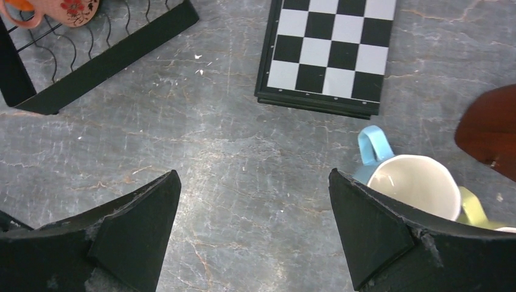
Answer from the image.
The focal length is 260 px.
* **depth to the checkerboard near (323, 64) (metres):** 0.336
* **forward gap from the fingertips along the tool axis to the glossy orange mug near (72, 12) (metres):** 0.304
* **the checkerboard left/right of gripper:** right
